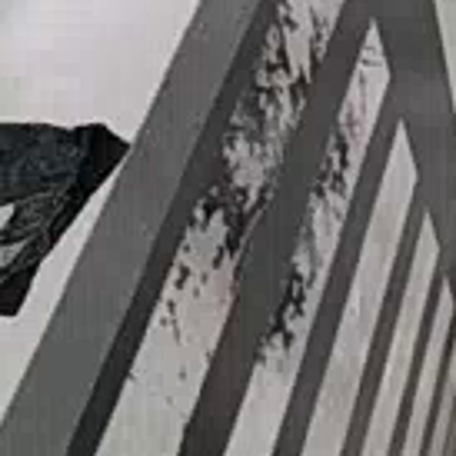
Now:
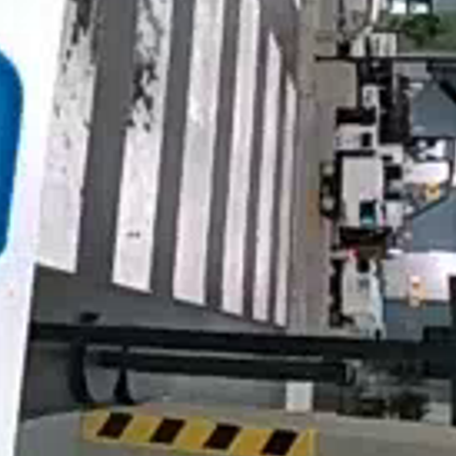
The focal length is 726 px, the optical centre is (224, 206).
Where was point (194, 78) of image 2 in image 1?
[347, 318]
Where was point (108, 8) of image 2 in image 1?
[261, 235]
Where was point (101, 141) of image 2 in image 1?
[222, 374]
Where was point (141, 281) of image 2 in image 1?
out of view
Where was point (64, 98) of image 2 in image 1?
[190, 324]
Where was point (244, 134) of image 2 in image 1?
[395, 384]
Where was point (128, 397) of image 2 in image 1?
out of view
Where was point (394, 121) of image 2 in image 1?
out of view
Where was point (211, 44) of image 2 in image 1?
[374, 285]
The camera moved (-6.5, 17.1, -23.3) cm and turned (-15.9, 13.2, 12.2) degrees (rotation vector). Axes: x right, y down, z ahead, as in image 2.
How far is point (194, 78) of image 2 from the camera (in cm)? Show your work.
In image 1: (347, 318)
Lens distortion: small
Without the rotation = (347, 318) rotated by (15.9, -13.2, -12.2) degrees = (178, 105)
Shift in y = 105 - 78 = 27 px
Pixels from centre = 105 - 206 = -101 px
Depth = (focal length * move down - pixels from centre * move ahead) / shift = (726 * 17.1 - (-101) * (-23.3)) / 27 = (12414.6 - 2353.3) / 27 = 10061.3 / 27 = 372.6 cm
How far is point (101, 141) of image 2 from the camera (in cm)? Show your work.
In image 1: (222, 374)
Lens distortion: small
Without the rotation = (222, 374) rotated by (15.9, -13.2, -12.2) degrees = (69, 186)
Shift in y = 186 - 141 = 45 px
Pixels from centre = 186 - 206 = -20 px
Depth = (focal length * move down - pixels from centre * move ahead) / shift = (726 * 17.1 - (-20) * (-23.3)) / 45 = (12414.6 - 466) / 45 = 11948.6 / 45 = 265.5 cm
